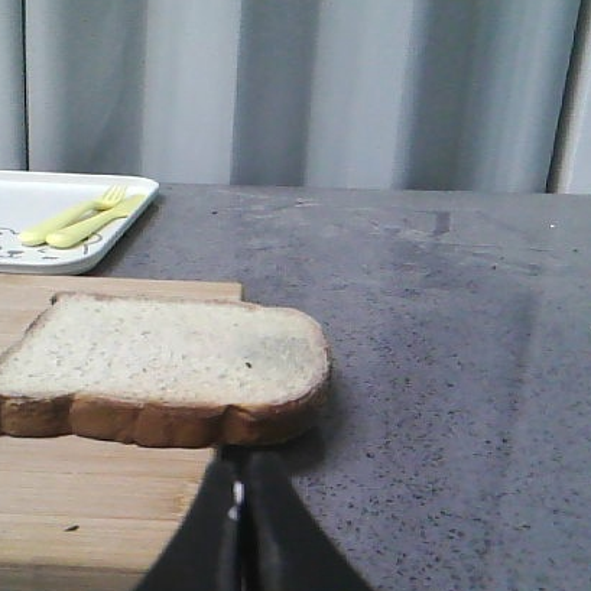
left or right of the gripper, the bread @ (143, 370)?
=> left
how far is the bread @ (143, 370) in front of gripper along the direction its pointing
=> ~0.167 m
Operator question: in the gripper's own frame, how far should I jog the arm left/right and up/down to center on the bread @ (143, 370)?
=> left 0.042 m, then down 0.052 m
